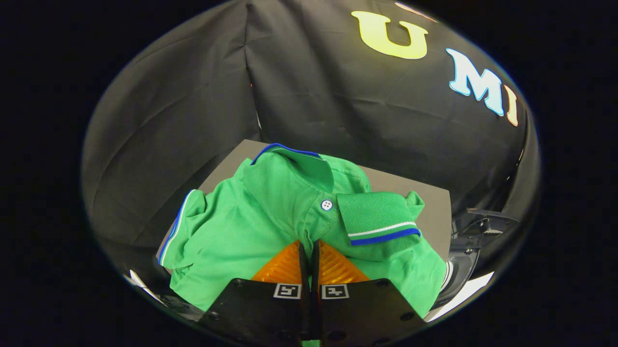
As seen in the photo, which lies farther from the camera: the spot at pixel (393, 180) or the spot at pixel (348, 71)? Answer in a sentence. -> Seen from the camera, of the spot at pixel (393, 180) and the spot at pixel (348, 71) the further one is the spot at pixel (348, 71).
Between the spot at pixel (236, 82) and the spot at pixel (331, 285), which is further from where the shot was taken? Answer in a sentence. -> Comparing the spot at pixel (331, 285) with the spot at pixel (236, 82), the object at greater depth is the spot at pixel (236, 82).
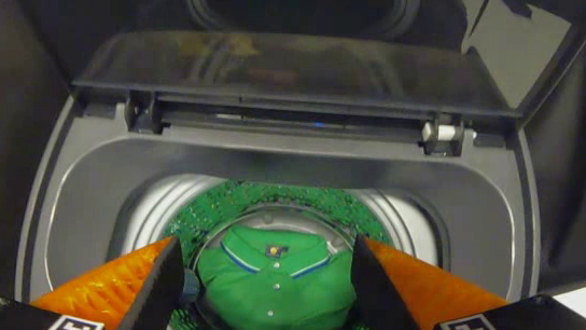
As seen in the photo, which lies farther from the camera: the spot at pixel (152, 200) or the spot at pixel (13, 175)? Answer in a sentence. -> Seen from the camera, of the spot at pixel (152, 200) and the spot at pixel (13, 175) the further one is the spot at pixel (152, 200).
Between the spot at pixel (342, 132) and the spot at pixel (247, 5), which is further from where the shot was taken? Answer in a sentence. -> Comparing the spot at pixel (247, 5) with the spot at pixel (342, 132), the object at greater depth is the spot at pixel (342, 132).
